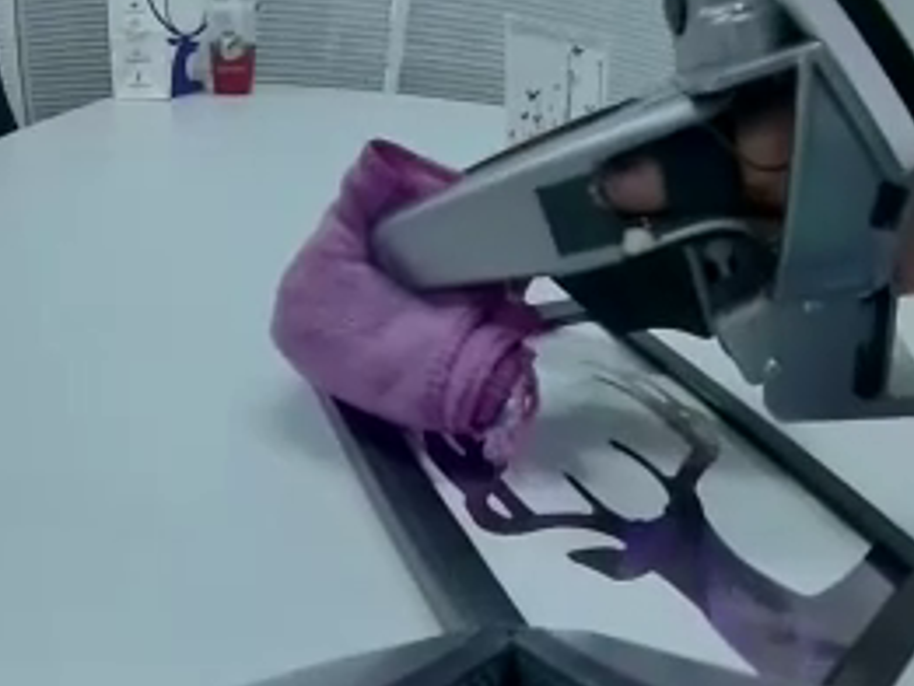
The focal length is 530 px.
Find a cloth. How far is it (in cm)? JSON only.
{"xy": [442, 358], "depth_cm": 14.7}
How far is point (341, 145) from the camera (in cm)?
51.0
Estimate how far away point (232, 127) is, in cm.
52.8
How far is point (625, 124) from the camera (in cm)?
11.3
